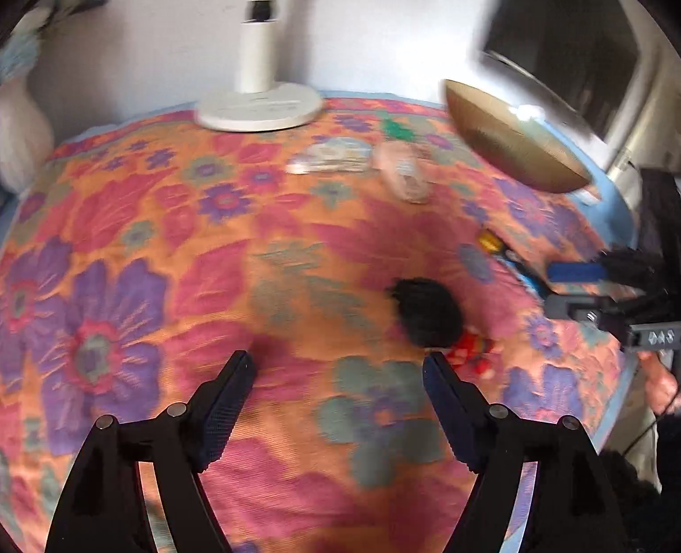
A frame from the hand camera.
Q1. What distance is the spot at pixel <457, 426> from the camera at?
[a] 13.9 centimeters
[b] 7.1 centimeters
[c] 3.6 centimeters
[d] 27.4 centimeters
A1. [b] 7.1 centimeters

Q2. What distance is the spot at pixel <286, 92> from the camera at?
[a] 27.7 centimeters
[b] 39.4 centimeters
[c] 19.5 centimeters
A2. [a] 27.7 centimeters

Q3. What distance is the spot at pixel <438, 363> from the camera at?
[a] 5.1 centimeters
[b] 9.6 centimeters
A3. [b] 9.6 centimeters

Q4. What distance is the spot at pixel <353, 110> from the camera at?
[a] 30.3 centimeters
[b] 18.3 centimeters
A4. [a] 30.3 centimeters

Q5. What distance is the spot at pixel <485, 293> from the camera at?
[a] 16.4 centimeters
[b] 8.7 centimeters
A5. [a] 16.4 centimeters

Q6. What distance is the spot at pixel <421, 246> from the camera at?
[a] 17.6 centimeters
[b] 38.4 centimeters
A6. [a] 17.6 centimeters

